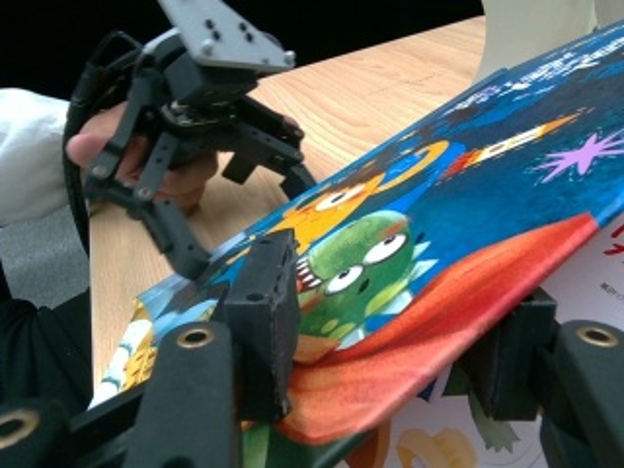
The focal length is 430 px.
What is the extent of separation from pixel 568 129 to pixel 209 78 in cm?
17.7

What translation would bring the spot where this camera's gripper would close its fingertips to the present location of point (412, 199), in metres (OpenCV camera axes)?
(0.019, -0.018, 0.031)

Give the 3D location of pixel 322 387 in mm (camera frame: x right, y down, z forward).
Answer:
(2, 27, 75)

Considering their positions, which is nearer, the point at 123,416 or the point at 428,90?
the point at 123,416

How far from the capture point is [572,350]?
6.1 cm

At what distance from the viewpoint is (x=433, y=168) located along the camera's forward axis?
0.166m

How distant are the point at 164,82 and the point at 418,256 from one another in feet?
0.659

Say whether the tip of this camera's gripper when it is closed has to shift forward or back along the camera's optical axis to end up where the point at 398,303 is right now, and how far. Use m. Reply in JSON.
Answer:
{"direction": "back", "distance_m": 0.030}

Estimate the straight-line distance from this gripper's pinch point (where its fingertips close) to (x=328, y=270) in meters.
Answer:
0.018

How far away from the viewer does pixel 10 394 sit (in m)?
0.295

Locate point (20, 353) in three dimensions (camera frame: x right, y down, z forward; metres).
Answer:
(-0.215, 0.089, 0.324)

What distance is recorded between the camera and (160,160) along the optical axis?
0.762 ft

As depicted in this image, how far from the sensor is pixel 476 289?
7.2 centimetres

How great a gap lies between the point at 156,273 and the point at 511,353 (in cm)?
25.4

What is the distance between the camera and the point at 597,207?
0.072 m

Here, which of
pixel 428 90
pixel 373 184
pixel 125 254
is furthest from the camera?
pixel 428 90

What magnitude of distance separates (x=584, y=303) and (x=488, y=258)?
0.556 ft

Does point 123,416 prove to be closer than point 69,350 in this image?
Yes

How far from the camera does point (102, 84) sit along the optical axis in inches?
10.09

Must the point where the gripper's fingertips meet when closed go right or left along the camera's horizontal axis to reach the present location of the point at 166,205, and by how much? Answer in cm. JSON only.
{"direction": "left", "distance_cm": 8.9}

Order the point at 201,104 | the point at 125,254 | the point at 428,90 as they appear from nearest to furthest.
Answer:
the point at 201,104
the point at 125,254
the point at 428,90

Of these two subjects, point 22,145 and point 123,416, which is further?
point 22,145

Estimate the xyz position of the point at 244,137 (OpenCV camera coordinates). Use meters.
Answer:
(-0.042, -0.061, 0.270)

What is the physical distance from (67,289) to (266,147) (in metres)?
1.217

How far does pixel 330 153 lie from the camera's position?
1.227ft

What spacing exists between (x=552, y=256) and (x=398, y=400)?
0.115 feet

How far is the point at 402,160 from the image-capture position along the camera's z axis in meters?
0.198
